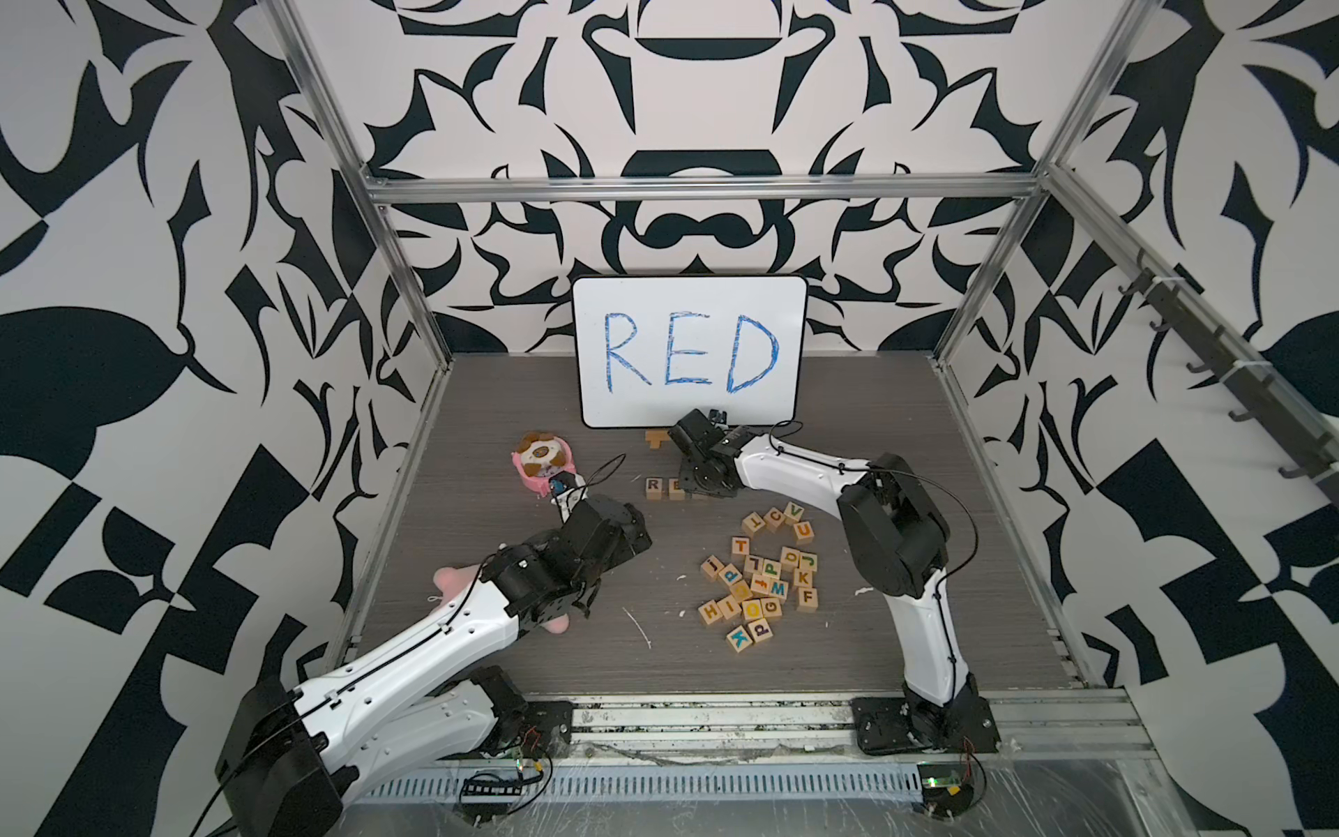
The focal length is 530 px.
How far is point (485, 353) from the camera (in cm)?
125.9
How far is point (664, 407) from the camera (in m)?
1.014
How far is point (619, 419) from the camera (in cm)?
102.5
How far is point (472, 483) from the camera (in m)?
1.013
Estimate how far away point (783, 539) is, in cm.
94.0
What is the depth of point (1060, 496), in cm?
92.0
